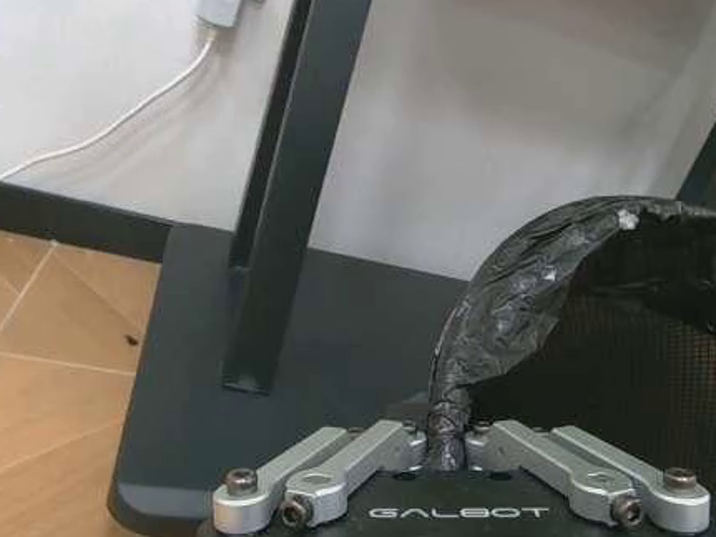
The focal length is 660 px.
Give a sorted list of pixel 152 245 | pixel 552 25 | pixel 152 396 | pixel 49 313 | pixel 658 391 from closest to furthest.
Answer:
pixel 658 391
pixel 152 396
pixel 49 313
pixel 552 25
pixel 152 245

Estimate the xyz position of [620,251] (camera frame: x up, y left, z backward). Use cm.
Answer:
(0.7, -10.4, -25.2)

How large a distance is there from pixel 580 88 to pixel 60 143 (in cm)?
63.6

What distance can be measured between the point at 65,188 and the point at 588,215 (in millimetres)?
741

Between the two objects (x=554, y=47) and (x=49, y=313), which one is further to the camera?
(x=554, y=47)

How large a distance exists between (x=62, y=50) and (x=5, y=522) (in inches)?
19.53

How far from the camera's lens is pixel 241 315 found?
0.53 metres

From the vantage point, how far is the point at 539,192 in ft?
2.86

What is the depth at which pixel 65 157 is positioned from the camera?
31.26 inches

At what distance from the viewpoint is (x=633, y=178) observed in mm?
878

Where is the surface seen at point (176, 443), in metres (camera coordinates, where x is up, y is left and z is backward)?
(-0.126, 0.130, -0.482)

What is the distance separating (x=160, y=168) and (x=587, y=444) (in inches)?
28.66

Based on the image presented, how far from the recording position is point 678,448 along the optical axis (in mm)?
288

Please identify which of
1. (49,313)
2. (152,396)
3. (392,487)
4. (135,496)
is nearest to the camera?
(392,487)

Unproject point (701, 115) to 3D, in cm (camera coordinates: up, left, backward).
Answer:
(20.6, -46.3, -84.5)

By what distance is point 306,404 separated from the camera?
0.56 meters

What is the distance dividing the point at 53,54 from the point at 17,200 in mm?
182

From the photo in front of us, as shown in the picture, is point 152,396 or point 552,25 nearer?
point 152,396

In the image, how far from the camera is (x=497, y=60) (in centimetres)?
78.6

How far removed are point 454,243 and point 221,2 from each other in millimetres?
421

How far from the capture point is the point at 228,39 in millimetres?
746

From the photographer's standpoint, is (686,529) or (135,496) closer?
(686,529)

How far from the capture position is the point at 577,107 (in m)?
0.82
